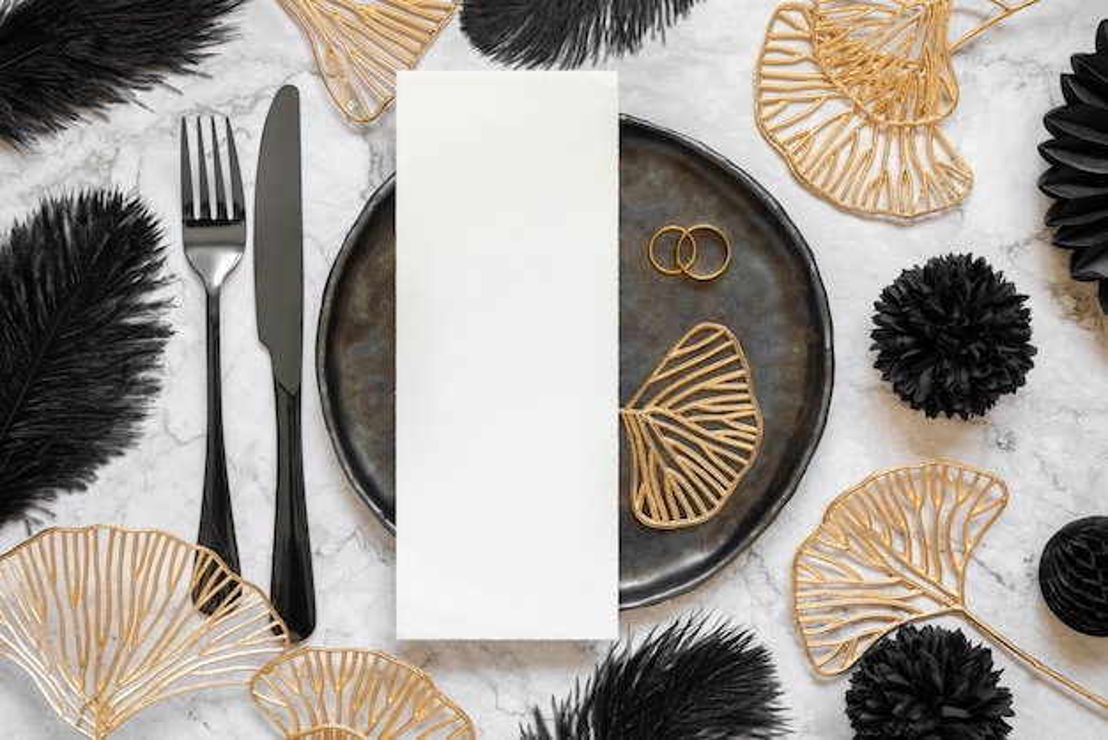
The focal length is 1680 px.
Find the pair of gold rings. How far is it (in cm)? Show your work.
Position in the image: (689, 250)
Endpoints: (646, 248), (730, 252)
Size in the image = √((730 - 646)² + (252 - 248)²) = 84 px
True size ≈ 3.5 cm
Distance = focal length × true size / size in the image = 1680 × 3.5 / 84 = 70.0 cm
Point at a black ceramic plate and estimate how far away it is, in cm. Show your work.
Position in the image: (646, 335)
Endpoints: (317, 356), (831, 339)
Size in the image = √((831 - 317)² + (356 - 339)²) = 514 px
True size ≈ 21.6 cm
Distance = focal length × true size / size in the image = 1680 × 21.6 / 514 = 70.6 cm
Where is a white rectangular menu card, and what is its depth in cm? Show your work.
Position in the image: (508, 353)
Endpoints: (503, 634), (508, 71)
Size in the image = √((508 - 503)² + (634 - 71)²) = 563 px
True size ≈ 23.3 cm
Distance = focal length × true size / size in the image = 1680 × 23.3 / 563 = 69.5 cm
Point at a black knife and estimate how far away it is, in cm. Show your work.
Position in the image: (285, 351)
Endpoints: (280, 91), (296, 638)
Size in the image = √((296 - 280)² + (638 - 91)²) = 547 px
True size ≈ 22.9 cm
Distance = focal length × true size / size in the image = 1680 × 22.9 / 547 = 70.3 cm
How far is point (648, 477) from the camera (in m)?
0.704
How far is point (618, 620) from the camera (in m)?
0.707
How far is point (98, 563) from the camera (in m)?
0.696
